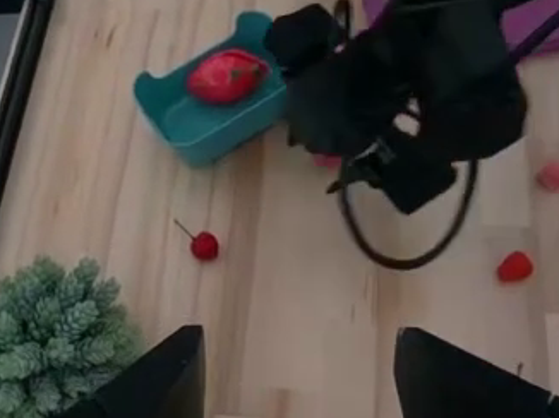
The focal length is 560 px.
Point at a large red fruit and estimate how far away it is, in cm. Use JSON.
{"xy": [223, 74], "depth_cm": 54.3}
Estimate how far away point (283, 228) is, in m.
0.519
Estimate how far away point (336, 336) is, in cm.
47.8
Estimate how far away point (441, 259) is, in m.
0.489
